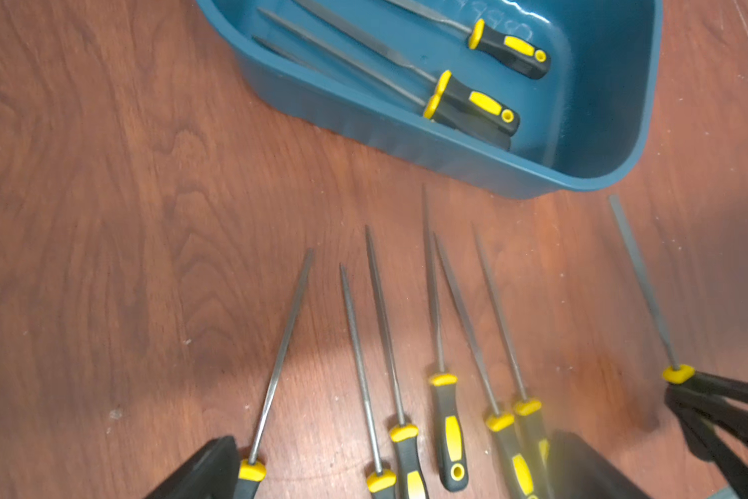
Ignoring left-right and up-down, how far ahead of the fingers along the tool axis is the blue storage box seen at 578,0, in centimetres? A rough figure will do. Just the number. -> 22
Q: in the end effector's frame, how should the end effector translate to align with the blue storage box seen at 578,0, in centimetres? A rough figure will do. Just the number. Positive means right and down. -> (13, -13)
